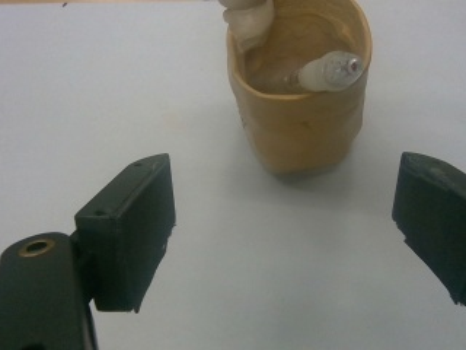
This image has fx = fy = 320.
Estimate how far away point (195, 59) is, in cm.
25.8
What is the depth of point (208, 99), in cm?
23.6
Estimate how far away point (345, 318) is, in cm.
16.1
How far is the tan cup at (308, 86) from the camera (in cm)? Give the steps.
True size ≈ 6.0 cm
Opposite edges: (232, 86), (364, 86)
Size in the image = 364 - 232 = 132 px
Distance = focal length · true size / size in the image = 320 · 6.0 / 132 = 14.5 cm
